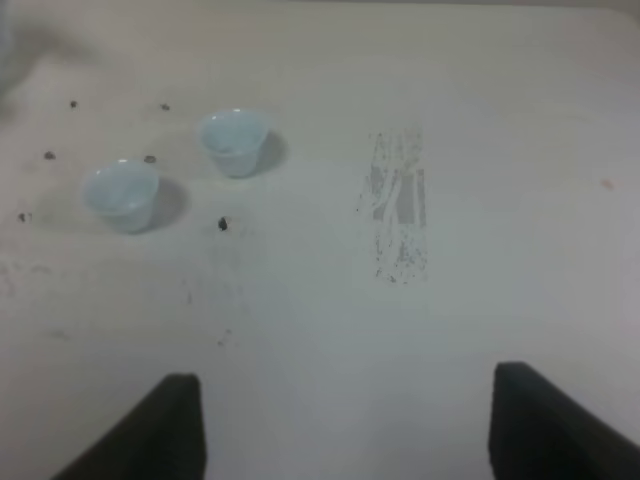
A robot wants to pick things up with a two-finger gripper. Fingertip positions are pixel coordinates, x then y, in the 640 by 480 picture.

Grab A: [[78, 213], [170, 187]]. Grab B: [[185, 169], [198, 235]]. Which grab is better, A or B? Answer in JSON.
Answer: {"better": "A", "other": "misses"}

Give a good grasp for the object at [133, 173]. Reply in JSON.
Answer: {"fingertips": [[75, 226], [178, 195]]}

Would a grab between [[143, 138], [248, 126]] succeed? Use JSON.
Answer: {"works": false, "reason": "slips"}

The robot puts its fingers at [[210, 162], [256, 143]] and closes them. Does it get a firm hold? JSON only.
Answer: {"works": false, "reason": "too_narrow"}

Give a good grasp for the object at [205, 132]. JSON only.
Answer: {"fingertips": [[188, 173], [276, 133]]}

